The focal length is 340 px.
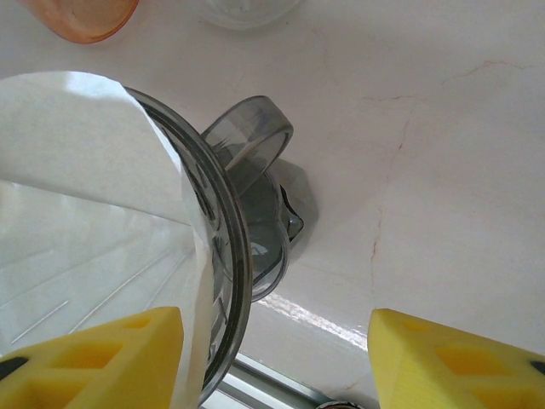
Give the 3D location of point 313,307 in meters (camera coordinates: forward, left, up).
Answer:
(0.254, -0.033, -0.078)

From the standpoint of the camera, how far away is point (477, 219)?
22.5 centimetres

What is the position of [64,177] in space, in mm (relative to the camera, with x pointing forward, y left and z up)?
(117, 73, 9)

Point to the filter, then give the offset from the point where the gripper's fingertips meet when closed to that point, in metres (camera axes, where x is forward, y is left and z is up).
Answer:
(77,145), offset (0.012, 0.063, 0.052)

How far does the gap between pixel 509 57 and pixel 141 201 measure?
0.801ft

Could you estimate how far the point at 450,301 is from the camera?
0.23 metres

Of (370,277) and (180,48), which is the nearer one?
(370,277)

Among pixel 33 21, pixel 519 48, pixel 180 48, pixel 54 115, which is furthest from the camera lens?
pixel 33 21

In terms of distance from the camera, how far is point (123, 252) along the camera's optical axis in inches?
5.76

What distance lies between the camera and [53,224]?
12.3cm

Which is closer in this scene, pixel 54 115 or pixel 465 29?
pixel 54 115

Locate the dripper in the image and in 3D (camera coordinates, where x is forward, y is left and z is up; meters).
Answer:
(234, 230), at (0.089, 0.010, -0.007)

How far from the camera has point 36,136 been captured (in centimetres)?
10.1

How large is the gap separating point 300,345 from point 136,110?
226 millimetres

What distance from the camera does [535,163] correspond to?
0.22m

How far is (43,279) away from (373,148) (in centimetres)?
20.8

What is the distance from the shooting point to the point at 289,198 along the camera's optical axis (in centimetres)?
25.6

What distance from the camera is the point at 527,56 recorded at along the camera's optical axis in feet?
0.71

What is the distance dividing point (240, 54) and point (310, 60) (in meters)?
0.06
